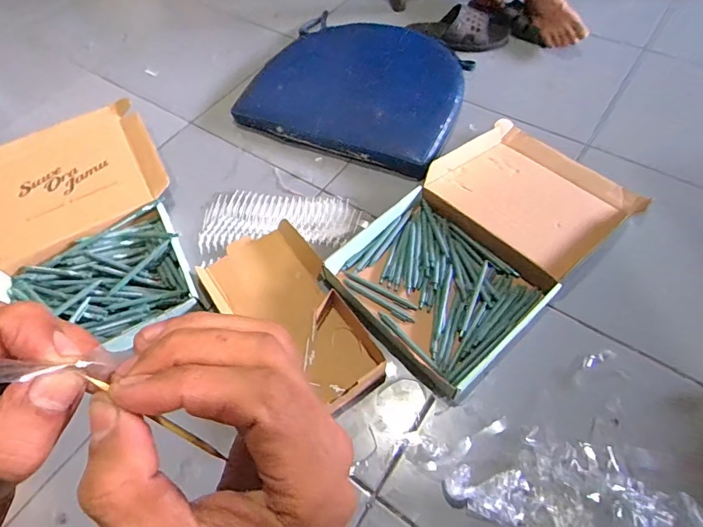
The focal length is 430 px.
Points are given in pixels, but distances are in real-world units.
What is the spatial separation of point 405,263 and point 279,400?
2.090 feet

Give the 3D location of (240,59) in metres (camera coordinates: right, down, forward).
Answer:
(-0.294, -0.538, 1.142)

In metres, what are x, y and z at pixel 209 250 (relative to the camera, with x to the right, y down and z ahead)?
(-0.272, -0.025, 0.832)

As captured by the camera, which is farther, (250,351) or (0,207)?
(0,207)

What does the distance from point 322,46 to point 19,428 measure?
1057 mm

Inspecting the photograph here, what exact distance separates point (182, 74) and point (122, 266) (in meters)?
0.614

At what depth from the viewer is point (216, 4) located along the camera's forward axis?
4.207ft

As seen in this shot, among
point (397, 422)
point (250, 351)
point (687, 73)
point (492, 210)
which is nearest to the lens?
point (250, 351)

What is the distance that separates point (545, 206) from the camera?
80.5 cm

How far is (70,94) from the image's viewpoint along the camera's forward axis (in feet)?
3.698

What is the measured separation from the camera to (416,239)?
0.787m

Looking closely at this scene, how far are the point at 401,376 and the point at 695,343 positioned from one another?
412 mm

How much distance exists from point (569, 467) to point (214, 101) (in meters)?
1.039

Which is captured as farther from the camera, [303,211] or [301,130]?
[301,130]

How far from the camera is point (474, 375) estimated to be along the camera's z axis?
0.656m

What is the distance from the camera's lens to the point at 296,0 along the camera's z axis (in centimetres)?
123.9

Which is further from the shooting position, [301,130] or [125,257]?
[301,130]

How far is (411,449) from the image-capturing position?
61.3cm

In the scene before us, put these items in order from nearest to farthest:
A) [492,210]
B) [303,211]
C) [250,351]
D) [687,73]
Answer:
[250,351] → [492,210] → [303,211] → [687,73]

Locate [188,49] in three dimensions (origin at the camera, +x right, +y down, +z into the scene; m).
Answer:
(-0.451, -0.591, 1.197)

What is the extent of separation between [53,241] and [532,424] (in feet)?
2.862

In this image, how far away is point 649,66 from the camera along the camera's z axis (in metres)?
1.025

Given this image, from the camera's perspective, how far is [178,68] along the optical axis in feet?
3.798
